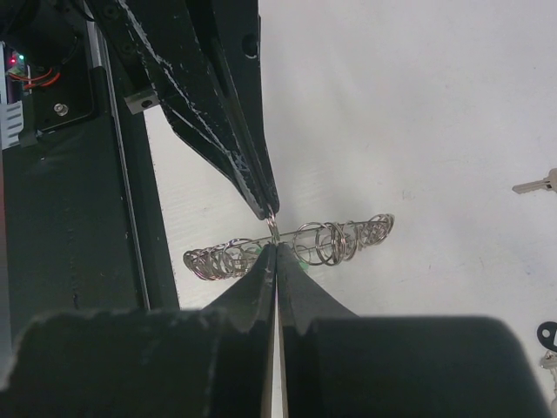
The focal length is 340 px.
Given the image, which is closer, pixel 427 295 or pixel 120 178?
pixel 427 295

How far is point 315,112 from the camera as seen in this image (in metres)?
0.34

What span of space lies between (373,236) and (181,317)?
0.28 m

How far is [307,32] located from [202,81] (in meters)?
0.27

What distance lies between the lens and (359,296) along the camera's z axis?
0.966ft

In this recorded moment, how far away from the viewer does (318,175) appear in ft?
1.06

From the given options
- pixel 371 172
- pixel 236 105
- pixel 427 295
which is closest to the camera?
pixel 236 105

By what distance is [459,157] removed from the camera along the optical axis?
31.1cm

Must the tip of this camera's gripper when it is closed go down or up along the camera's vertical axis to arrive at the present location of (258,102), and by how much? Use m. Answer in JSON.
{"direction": "up", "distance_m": 0.067}

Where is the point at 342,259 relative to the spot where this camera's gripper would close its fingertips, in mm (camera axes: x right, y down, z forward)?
(57, 23, 150)

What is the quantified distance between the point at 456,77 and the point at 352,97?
0.10 meters

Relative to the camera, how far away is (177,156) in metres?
0.35

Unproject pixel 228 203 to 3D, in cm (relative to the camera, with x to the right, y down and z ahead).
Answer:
(-4.9, -1.0, 33.0)

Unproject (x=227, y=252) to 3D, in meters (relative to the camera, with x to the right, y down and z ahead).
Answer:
(-0.046, 0.035, 0.300)

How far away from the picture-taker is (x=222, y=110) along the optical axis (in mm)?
145

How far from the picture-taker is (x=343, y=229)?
0.30 m

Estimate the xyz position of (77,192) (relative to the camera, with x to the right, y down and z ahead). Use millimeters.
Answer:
(-210, -22, 350)

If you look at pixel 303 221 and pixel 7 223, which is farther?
pixel 7 223

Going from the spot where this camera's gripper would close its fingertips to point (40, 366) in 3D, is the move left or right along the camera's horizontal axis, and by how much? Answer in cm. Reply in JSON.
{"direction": "left", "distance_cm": 2.0}

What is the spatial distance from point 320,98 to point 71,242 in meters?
0.29

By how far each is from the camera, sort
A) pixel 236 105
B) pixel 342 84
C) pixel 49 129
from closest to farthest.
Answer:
1. pixel 236 105
2. pixel 342 84
3. pixel 49 129

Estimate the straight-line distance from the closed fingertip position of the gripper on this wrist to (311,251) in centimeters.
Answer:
15.6

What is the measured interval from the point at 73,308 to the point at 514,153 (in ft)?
1.43

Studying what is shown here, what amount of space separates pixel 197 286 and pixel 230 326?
0.950 ft

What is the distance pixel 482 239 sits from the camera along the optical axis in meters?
0.29

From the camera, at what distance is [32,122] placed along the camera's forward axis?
14.70 inches

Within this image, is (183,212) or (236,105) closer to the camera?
(236,105)
